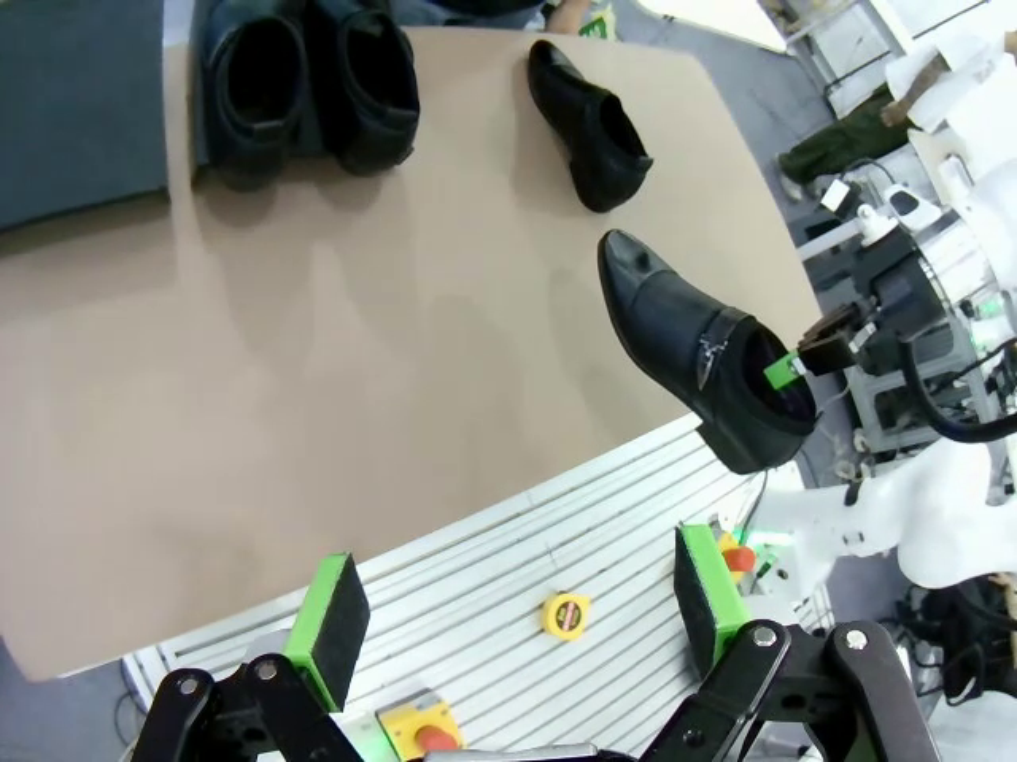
**I'd like to know the width of the held shoe at (x=690, y=350).
1: 6.8 centimeters 2: 14.2 centimeters 3: 4.7 centimeters 4: 9.8 centimeters**
4

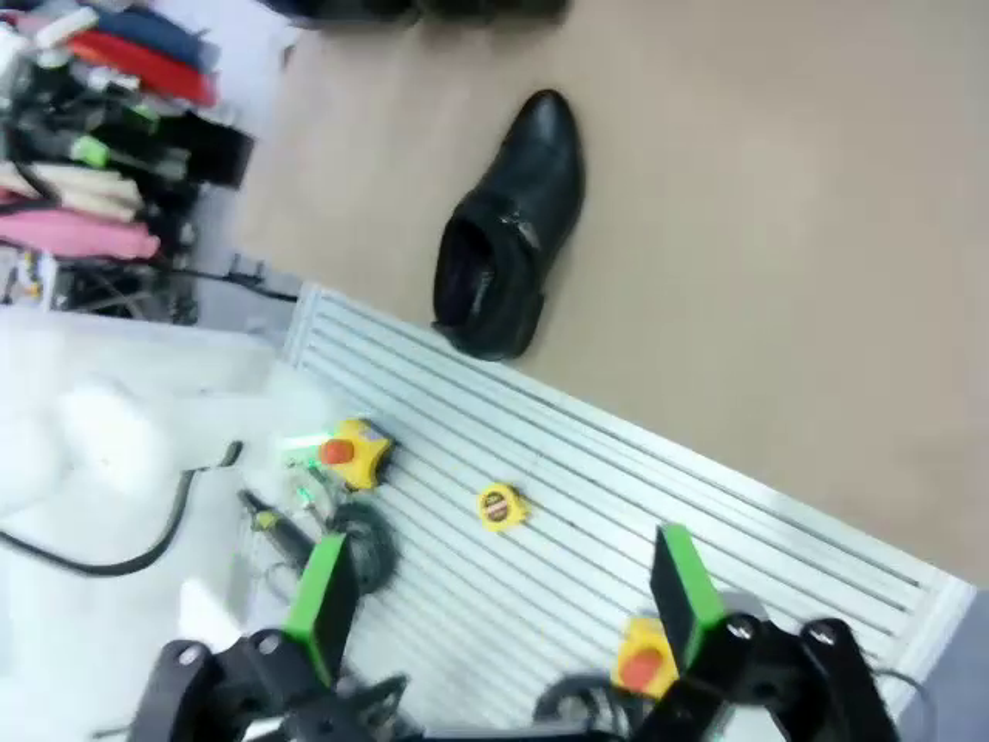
**I'd like to know the width of the shoe at (x=506, y=232).
1: 14.4 centimeters 2: 10.2 centimeters**
2

